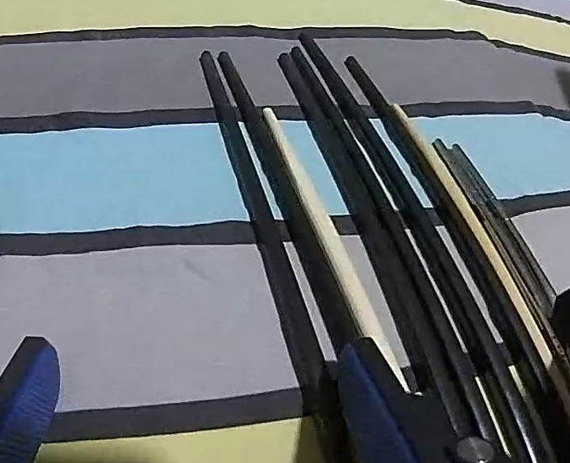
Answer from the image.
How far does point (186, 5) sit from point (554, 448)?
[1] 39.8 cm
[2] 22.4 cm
[2] 22.4 cm
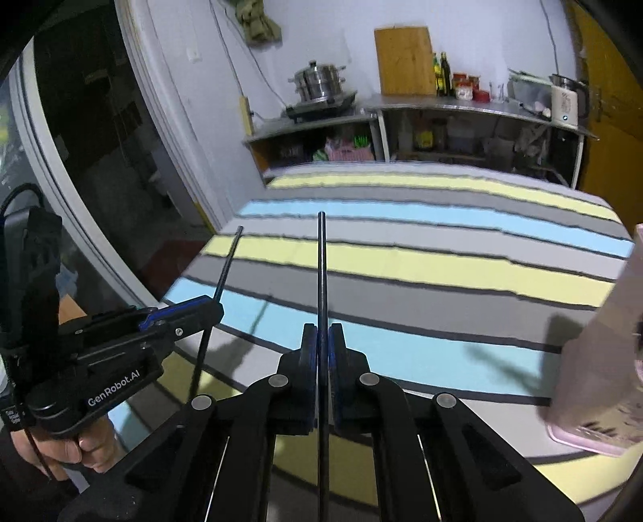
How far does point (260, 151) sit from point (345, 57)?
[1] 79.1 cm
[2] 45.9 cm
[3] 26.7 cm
[1] 79.1 cm
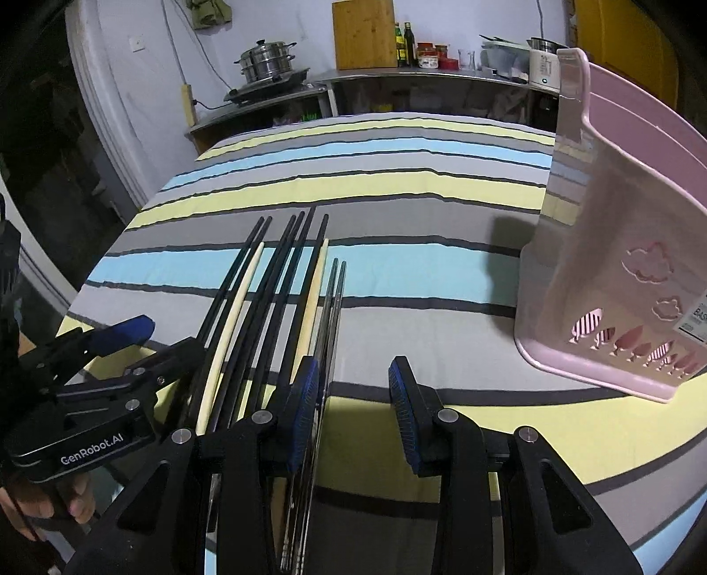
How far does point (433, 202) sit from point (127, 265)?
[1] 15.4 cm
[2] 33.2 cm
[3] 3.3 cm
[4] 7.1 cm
[2] 33.2 cm
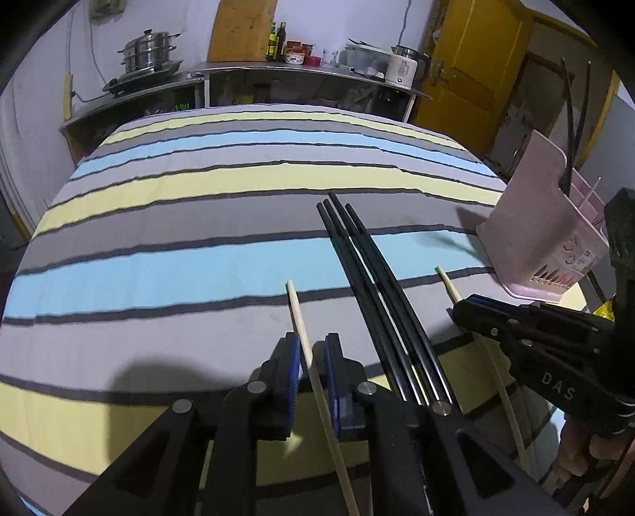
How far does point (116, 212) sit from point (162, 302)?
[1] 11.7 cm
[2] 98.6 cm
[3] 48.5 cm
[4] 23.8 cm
[1] 11.7 cm
